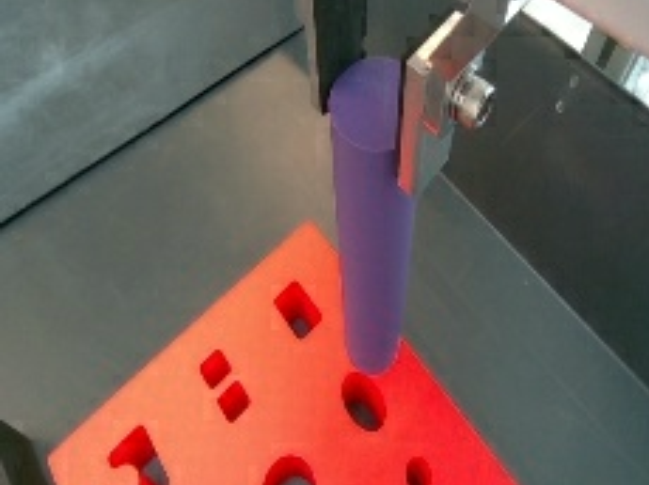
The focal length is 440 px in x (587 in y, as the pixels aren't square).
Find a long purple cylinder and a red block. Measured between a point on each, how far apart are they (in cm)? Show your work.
Long purple cylinder: at (373, 218), depth ~ 16.8 cm
Red block: at (179, 475), depth ~ 29.3 cm
Difference in the image plane ~ 18.0 cm
Depth difference = 29.3 - 16.8 = 12.5 cm
Straight-line distance = sqrt(difference in the image plane**2 + depth difference**2) = sqrt(18.0**2 + 12.5**2) = 21.9 cm
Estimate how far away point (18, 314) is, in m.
0.390
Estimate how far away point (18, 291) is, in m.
0.399
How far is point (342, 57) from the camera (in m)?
0.154
